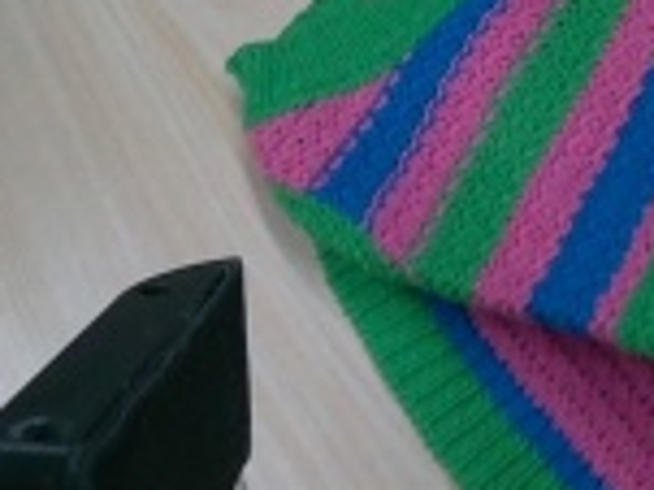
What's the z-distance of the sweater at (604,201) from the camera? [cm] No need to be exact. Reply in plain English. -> Somewhere near 20 centimeters.
